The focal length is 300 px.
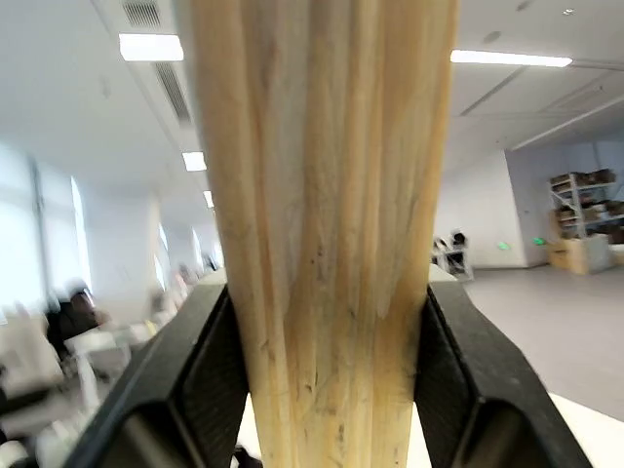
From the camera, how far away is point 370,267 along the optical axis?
2.57 inches

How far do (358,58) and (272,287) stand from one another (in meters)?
0.050

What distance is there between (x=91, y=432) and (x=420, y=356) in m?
0.067

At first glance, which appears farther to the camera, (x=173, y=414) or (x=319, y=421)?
(x=319, y=421)

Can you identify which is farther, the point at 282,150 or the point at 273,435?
the point at 273,435

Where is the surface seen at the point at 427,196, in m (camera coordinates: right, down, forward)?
(0.022, -0.011, 0.063)

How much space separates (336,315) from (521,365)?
3.7cm

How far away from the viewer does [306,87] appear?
0.059 m

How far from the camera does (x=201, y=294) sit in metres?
0.071

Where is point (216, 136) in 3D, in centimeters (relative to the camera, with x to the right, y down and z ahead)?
(-2.2, -2.3, 6.1)

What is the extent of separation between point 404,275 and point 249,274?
35 millimetres

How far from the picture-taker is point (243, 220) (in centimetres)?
6.4

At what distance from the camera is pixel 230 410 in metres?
0.069

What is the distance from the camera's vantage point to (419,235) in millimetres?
64

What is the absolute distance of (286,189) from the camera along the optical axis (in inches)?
2.45

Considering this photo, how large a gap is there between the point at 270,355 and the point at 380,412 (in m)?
0.034

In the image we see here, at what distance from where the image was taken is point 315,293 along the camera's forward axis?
0.222 feet

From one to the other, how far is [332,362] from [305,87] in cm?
6.3

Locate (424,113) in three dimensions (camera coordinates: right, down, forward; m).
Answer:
(0.021, -0.028, 0.061)

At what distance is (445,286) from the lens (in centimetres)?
7.1
